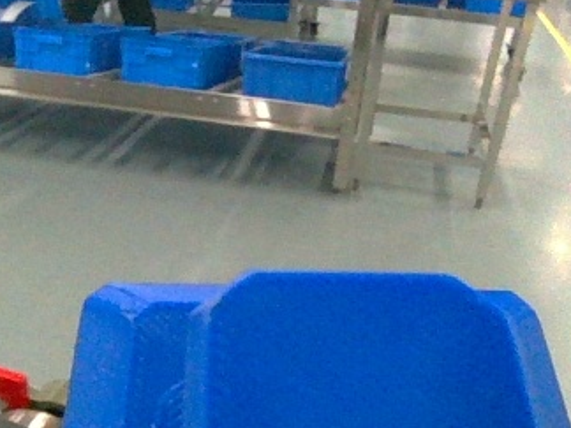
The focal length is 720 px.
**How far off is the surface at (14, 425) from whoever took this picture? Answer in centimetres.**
Depth: 39.2 centimetres.

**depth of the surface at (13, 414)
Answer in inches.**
The surface at (13, 414) sits about 15.9 inches away.

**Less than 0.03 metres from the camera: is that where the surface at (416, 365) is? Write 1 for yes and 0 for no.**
0

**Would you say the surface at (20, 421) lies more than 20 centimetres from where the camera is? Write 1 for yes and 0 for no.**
1

